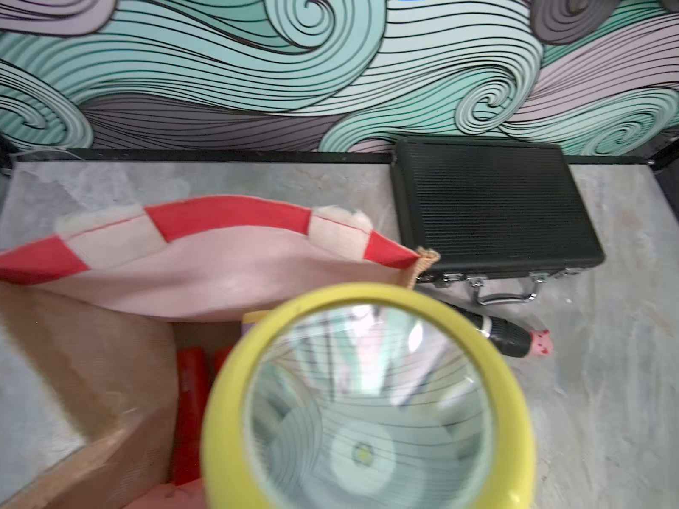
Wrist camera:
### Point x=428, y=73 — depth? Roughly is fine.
About 40 cm

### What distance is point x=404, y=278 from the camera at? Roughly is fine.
About 19 cm

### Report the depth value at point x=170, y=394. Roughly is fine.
About 26 cm

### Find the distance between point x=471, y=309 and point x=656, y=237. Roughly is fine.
About 42 cm

